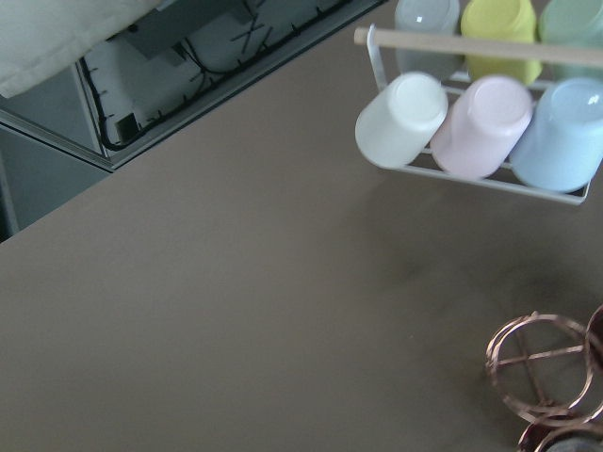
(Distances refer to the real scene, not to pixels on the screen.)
range the spot at pixel [458, 28] to the spot at pixel [156, 217] = 18.1 inches.
the spot at pixel [410, 379]–the spot at pixel [236, 99] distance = 17.4 inches.
the spot at pixel [452, 379] depth estimate = 18.9 inches.
the spot at pixel [225, 432] range from camera = 21.5 inches.
far object the spot at pixel [410, 379] vs the spot at pixel [157, 411] = The spot at pixel [157, 411].
